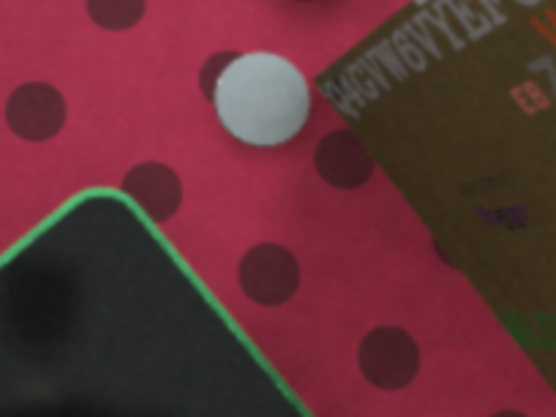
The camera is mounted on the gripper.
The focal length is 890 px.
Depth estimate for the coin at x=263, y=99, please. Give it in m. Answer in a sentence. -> The range from the camera to the coin at x=263, y=99 is 0.212 meters.
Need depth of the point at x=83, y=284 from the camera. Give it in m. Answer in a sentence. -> From the lens, the point at x=83, y=284 is about 0.191 meters away.
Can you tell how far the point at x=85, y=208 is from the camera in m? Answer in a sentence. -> The camera is separated from the point at x=85, y=208 by 0.193 meters.
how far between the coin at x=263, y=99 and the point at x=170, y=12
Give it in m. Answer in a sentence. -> Going straight from the coin at x=263, y=99 to the point at x=170, y=12 covers 0.030 meters.
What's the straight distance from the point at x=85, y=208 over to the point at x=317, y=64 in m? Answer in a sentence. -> The actual distance between the point at x=85, y=208 and the point at x=317, y=64 is close to 0.067 meters.
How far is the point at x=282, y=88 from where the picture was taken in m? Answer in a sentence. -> The estimated depth of the point at x=282, y=88 from the camera is 0.214 meters.
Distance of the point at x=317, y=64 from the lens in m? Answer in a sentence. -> Relative to the camera, the point at x=317, y=64 sits at a depth of 0.219 meters.
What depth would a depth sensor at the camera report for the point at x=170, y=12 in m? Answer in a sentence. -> The camera sees the point at x=170, y=12 at a depth of 0.211 meters.
